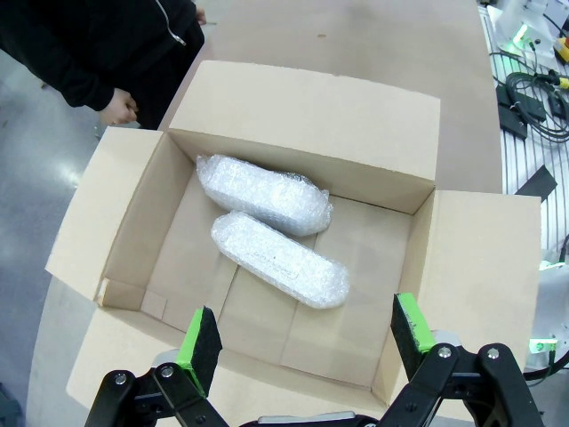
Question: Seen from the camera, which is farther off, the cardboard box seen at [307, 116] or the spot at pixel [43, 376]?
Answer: Looks like the spot at pixel [43, 376].

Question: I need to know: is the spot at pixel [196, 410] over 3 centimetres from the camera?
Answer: Yes

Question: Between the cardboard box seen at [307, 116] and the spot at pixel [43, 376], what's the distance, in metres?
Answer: Close to 1.898 metres.

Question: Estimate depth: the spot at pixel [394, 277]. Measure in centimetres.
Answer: 40.8 centimetres.

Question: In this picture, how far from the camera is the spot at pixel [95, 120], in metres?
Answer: It's 1.783 metres away.

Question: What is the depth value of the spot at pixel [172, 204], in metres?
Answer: 0.458 metres from the camera.

